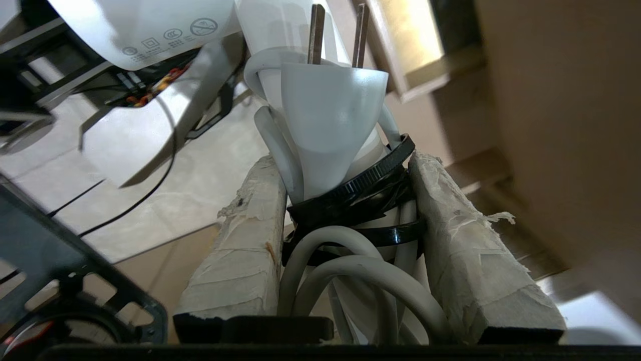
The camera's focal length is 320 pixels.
- Is point (x=511, y=189) nearer than 0.32 meters to the camera or not? Write 1 for yes and 0 for no.
= 0
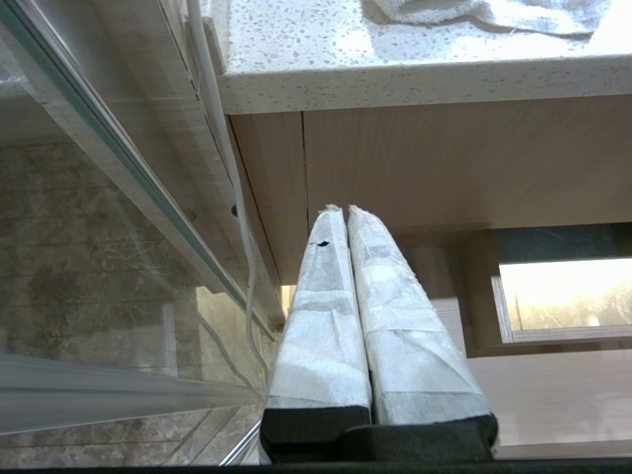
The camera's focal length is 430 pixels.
- Is point (x=596, y=428) nearer than 1.7 meters to the camera or not? Write 1 for yes and 0 for no.
= 1
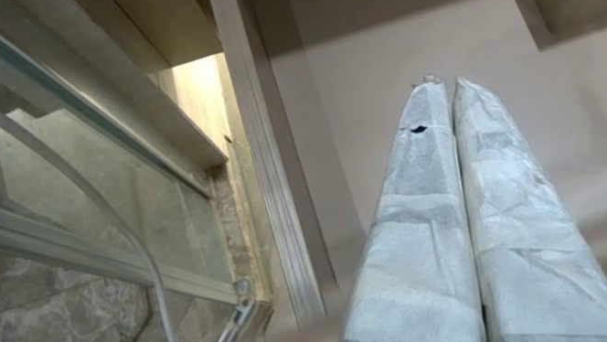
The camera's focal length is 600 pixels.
- Is point (x=211, y=197) nearer than 1 meter to the camera or not? Write 1 for yes and 0 for no.
= 1
